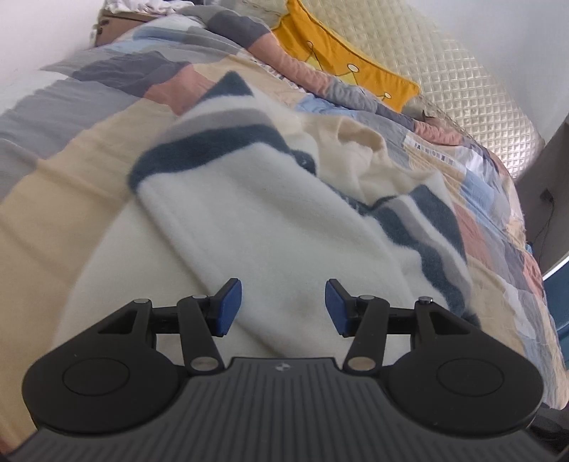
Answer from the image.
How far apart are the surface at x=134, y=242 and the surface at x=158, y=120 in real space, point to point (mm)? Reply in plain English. Around 218 mm, point to point.
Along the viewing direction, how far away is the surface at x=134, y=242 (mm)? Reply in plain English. The surface at x=134, y=242 sits about 173 mm away.
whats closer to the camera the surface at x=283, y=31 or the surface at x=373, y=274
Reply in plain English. The surface at x=373, y=274, by the look of it.
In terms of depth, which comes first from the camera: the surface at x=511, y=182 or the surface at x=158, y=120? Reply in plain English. Closer: the surface at x=158, y=120
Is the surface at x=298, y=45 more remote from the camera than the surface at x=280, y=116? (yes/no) Yes.
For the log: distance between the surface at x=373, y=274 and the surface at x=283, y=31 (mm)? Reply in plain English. roughly 996 mm
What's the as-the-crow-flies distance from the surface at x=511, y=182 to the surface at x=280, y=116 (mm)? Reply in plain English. I get 1192 mm.
